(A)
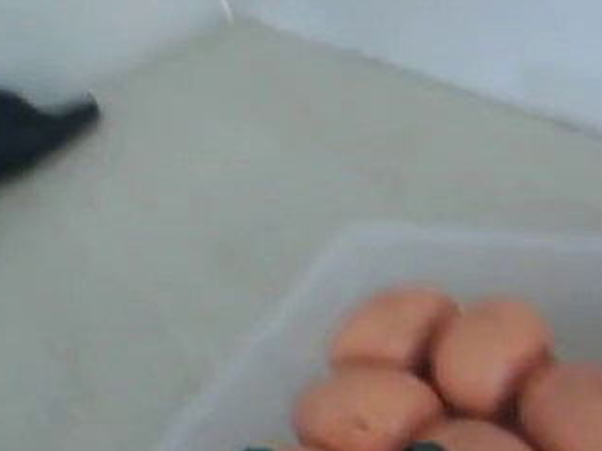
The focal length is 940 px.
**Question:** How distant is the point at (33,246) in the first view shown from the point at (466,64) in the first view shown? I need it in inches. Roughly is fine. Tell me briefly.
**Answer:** About 12 inches apart.

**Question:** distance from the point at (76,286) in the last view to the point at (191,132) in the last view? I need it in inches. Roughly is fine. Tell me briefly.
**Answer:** Straight line: 7 inches.

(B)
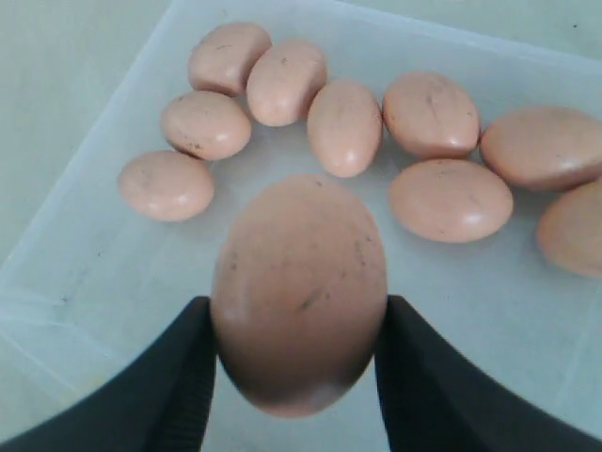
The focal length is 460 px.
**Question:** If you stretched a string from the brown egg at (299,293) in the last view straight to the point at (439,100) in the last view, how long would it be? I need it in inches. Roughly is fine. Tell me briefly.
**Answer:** Roughly 7 inches.

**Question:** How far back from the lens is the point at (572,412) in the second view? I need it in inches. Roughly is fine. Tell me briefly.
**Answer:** Roughly 8 inches.

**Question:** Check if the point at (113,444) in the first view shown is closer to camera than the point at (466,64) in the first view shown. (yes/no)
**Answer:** yes

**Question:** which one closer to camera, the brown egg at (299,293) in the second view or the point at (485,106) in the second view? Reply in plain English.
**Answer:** The brown egg at (299,293) in the second view, I think.

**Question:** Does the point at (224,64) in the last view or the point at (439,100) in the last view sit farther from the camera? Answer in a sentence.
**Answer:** The point at (224,64) in the last view sits farther back.

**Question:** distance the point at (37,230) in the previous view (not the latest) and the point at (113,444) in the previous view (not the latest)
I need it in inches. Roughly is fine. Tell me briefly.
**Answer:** Close to 10 inches.

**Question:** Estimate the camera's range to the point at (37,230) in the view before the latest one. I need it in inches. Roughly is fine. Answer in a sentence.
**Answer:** The camera is 25 inches from the point at (37,230) in the view before the latest one.

